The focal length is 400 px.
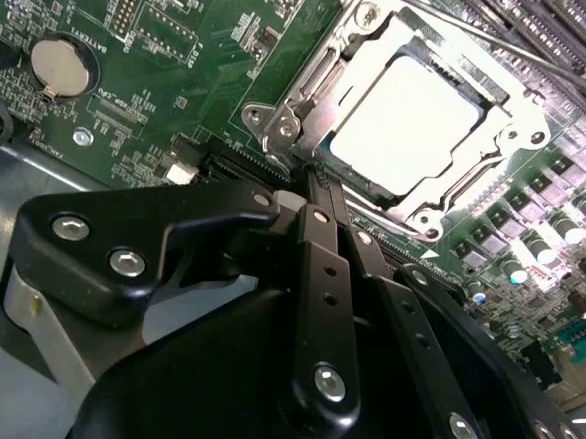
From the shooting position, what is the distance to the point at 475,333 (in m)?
0.106

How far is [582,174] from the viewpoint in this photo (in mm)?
156

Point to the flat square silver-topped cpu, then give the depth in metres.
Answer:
(415, 122), 0.144 metres

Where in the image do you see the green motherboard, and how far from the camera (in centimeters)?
[168, 68], 14.3 centimeters

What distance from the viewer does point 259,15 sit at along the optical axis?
5.24 inches

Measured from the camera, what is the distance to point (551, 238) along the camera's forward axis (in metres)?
0.180

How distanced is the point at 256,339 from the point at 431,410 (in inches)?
1.32

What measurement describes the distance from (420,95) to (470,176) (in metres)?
0.043

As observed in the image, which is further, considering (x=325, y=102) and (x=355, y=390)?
(x=325, y=102)

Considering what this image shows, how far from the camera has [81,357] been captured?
0.065m

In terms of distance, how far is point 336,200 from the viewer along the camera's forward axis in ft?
0.468

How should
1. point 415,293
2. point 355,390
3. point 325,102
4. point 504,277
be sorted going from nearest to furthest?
point 355,390
point 415,293
point 325,102
point 504,277

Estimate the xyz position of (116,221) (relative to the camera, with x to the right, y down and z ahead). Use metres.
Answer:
(-0.037, 0.000, 0.081)

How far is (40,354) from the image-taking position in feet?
0.258

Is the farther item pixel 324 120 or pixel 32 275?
pixel 324 120

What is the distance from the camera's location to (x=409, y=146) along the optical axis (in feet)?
0.491

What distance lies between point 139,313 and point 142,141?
10.4 centimetres

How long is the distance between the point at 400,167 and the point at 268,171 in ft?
0.175

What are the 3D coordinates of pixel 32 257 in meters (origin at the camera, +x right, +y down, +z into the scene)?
(-0.046, 0.007, 0.069)
